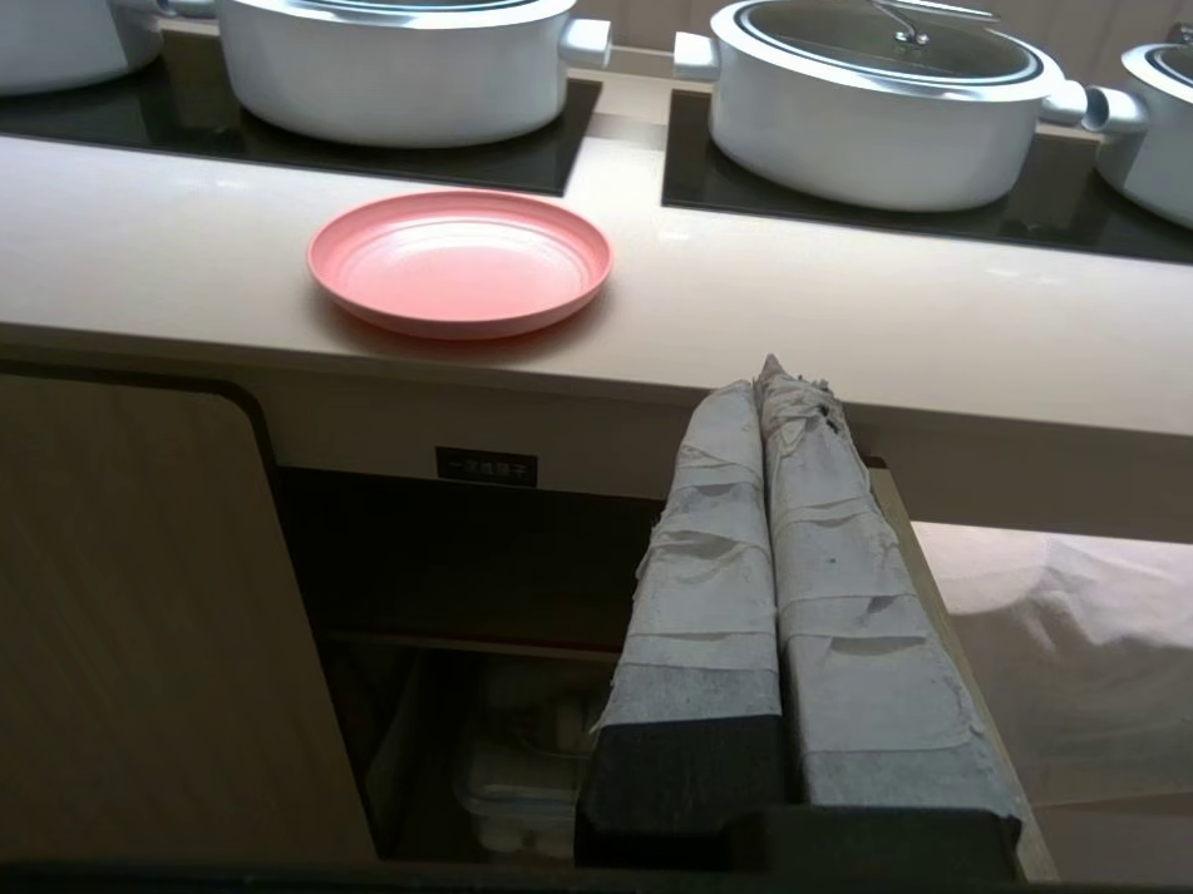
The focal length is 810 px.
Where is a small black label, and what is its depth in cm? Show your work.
Pixel: (486, 468)
Opposite edges: (435, 463), (538, 472)
Size in pixels = sqrt((538 - 435)^2 + (472 - 463)^2) = 103 px
Physical size: about 6.7 cm
Distance = focal length * physical size / size in pixels = 810 * 6.7 / 103 = 52.7 cm
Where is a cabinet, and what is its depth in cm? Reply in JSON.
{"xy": [476, 581], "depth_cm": 84.7}
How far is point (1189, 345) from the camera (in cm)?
59.5
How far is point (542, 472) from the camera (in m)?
0.53
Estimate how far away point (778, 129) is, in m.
0.69
